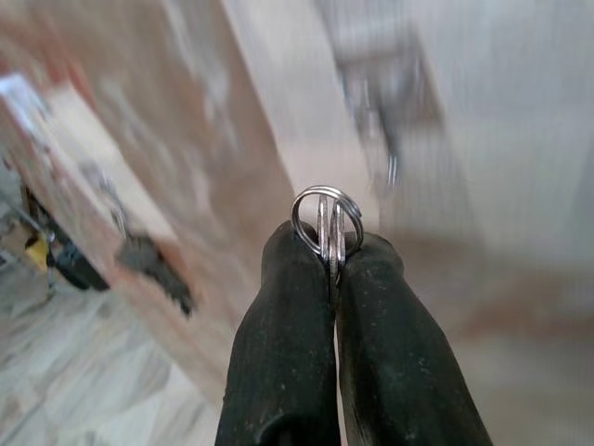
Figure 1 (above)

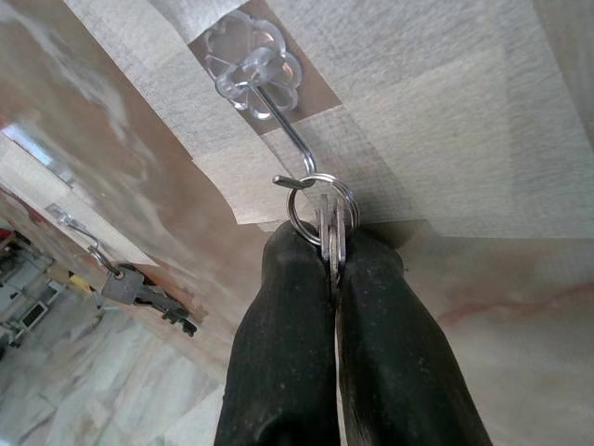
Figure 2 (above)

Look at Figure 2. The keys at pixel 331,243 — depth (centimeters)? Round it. 9 cm
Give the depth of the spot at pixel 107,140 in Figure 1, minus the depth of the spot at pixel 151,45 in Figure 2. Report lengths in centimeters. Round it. 12 cm
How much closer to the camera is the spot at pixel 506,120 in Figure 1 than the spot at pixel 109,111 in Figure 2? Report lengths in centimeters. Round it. 3 cm
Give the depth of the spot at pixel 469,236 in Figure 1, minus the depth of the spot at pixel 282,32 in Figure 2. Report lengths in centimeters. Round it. 4 cm
